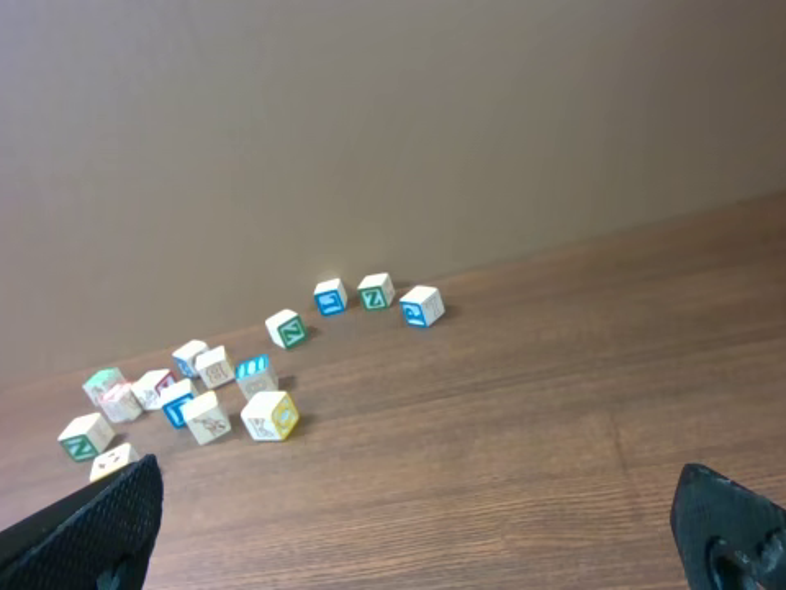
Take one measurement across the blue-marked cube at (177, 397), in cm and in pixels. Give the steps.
Actual size ≈ 3.9 cm
Endpoints: (169, 418), (186, 379)
Apparent size = √((186 - 169)² + (418 - 379)²) = 43 px
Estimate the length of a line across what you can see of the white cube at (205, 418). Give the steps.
Actual size ≈ 3.8 cm
Endpoints: (195, 399), (216, 437)
Apparent size = √((216 - 195)² + (437 - 399)²) = 43 px
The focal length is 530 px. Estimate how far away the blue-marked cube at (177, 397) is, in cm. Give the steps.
Depth = focal length · actual size / apparent size = 530 · 3.9 / 43 = 48.1 cm
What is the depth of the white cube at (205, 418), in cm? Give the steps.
Depth = focal length · actual size / apparent size = 530 · 3.8 / 43 = 46.8 cm
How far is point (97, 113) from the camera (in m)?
0.569
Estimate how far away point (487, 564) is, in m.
0.284
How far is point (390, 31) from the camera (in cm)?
52.6
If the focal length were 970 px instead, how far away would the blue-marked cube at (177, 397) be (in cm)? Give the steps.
Depth = focal length · actual size / apparent size = 970 · 3.9 / 43 = 88.0 cm
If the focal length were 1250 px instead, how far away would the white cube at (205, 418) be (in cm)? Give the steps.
Depth = focal length · actual size / apparent size = 1250 · 3.8 / 43 = 110.5 cm
